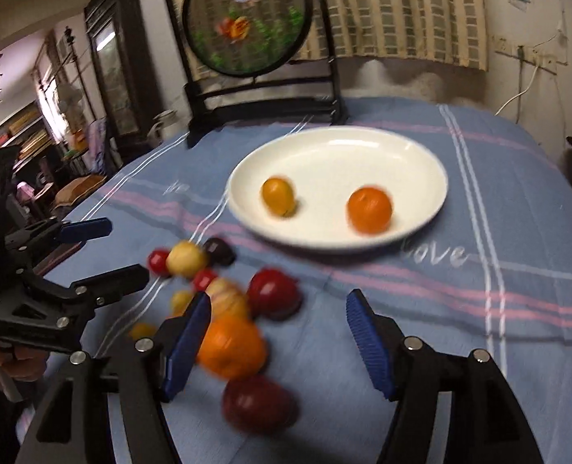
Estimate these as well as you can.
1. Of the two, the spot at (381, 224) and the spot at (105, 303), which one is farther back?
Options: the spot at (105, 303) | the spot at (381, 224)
the spot at (381, 224)
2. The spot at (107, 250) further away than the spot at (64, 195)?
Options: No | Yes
No
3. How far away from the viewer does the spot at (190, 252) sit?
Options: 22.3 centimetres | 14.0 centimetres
22.3 centimetres
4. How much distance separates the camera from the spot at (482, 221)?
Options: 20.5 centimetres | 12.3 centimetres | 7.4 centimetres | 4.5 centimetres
20.5 centimetres
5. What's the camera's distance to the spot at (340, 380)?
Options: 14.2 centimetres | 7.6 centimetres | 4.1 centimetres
14.2 centimetres
